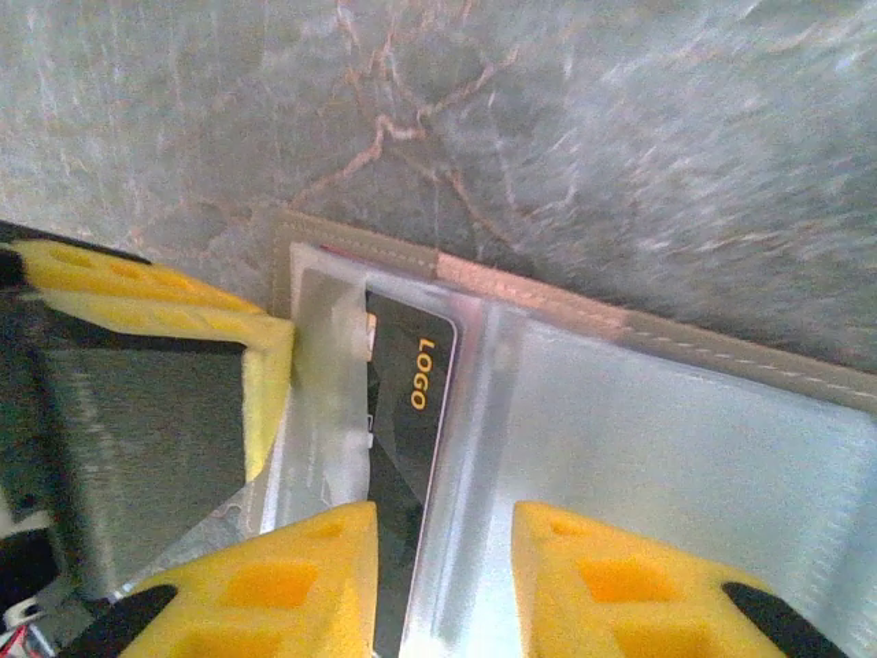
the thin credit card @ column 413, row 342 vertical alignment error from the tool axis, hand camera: 1.4 cm up
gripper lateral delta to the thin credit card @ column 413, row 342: 0.8 cm left
